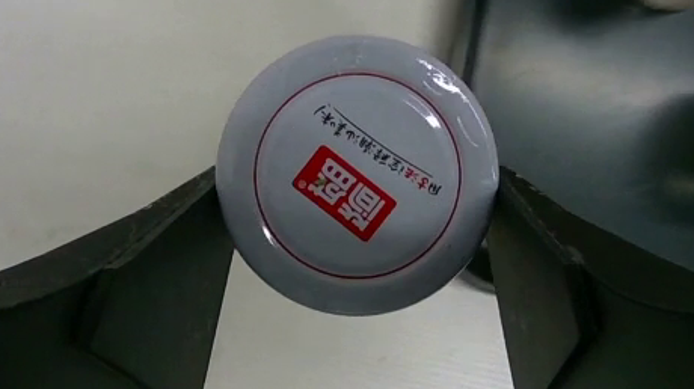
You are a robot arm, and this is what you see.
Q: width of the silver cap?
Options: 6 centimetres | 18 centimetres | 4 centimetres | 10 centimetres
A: 6 centimetres
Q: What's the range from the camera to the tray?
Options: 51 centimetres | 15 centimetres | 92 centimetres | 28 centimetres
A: 28 centimetres
